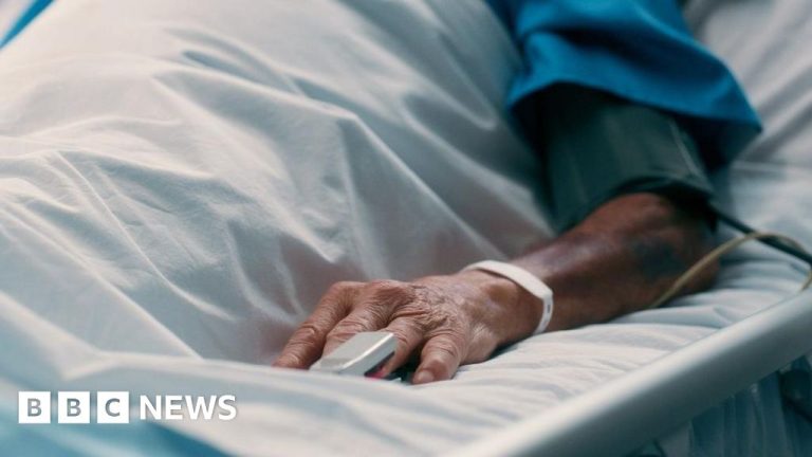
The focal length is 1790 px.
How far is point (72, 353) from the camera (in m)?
0.876
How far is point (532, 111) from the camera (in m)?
1.459
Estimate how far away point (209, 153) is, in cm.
113.4
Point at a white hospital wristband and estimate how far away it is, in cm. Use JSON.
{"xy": [523, 284], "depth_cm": 121.7}
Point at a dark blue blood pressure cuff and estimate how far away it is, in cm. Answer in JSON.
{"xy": [609, 152], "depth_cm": 139.5}
